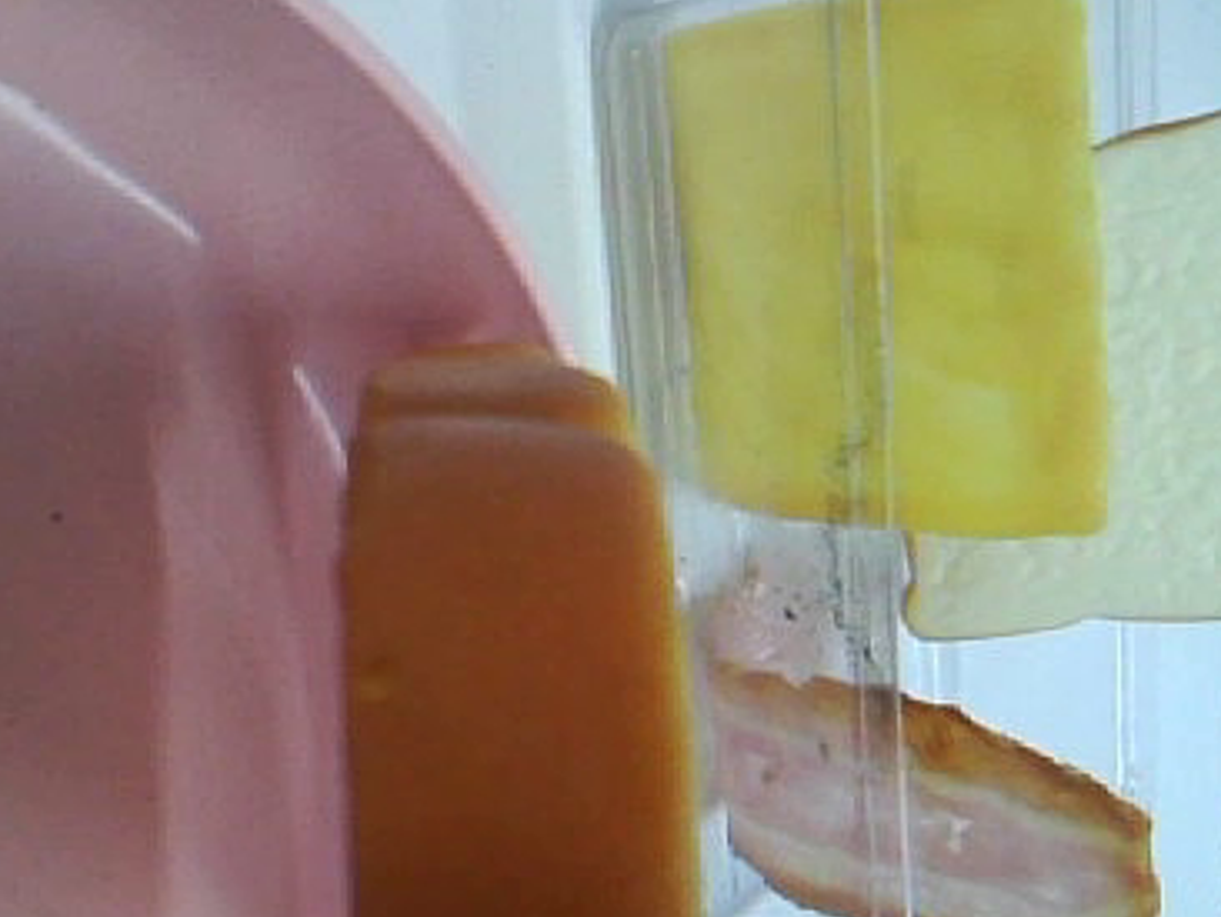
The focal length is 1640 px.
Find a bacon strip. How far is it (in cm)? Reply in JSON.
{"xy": [1029, 881], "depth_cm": 26.2}
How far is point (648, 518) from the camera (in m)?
0.088
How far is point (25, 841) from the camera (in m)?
0.191
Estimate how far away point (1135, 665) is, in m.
0.539
